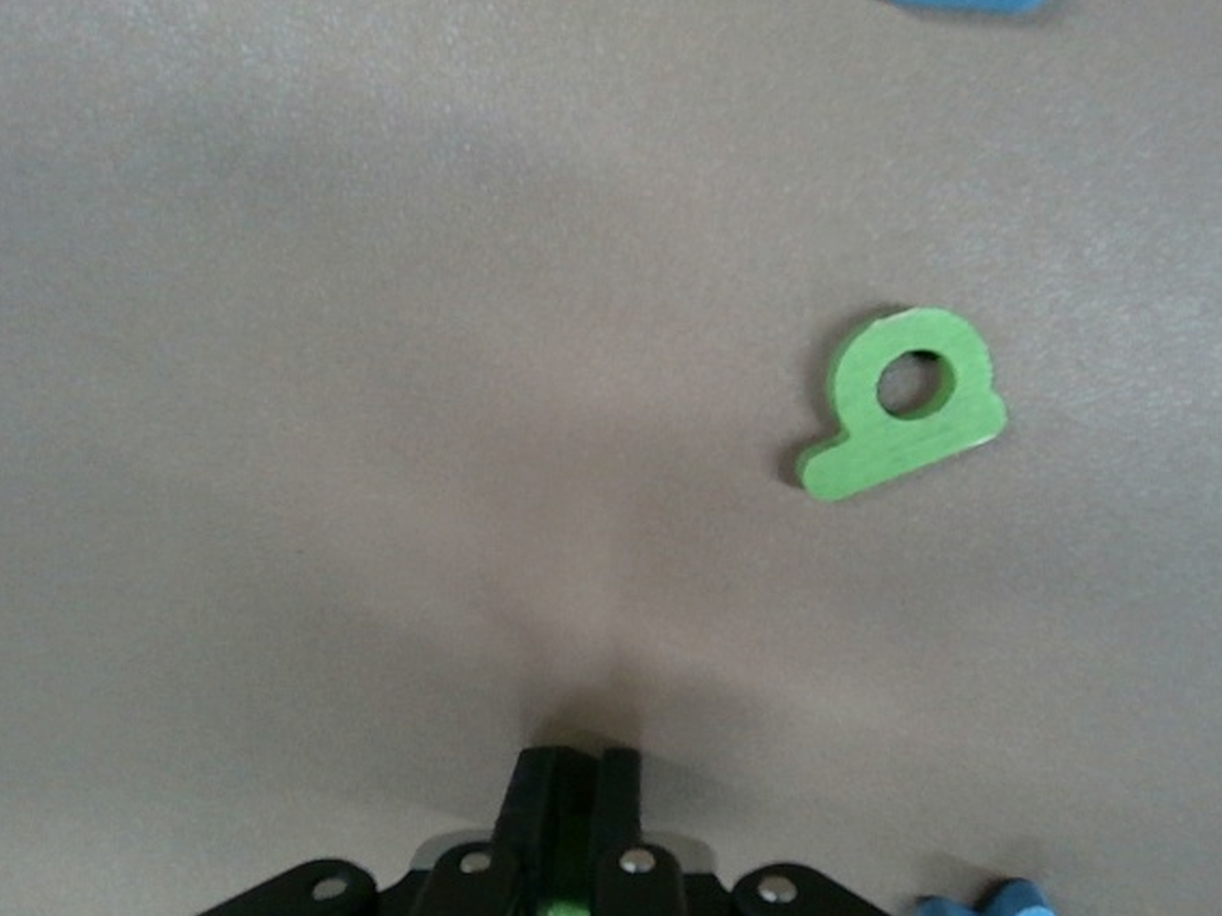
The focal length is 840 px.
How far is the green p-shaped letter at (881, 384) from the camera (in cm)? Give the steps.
Physical span ≈ 2.3 cm
Edges: (860, 329), (914, 468)
Span in the image = √((914 - 860)² + (468 - 329)²) = 149 px
Distance = focal length · physical span / span in the image = 840 · 2.3 / 149 = 13.0 cm
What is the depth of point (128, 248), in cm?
13.4
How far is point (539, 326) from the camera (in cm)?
13.4
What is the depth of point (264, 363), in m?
0.14
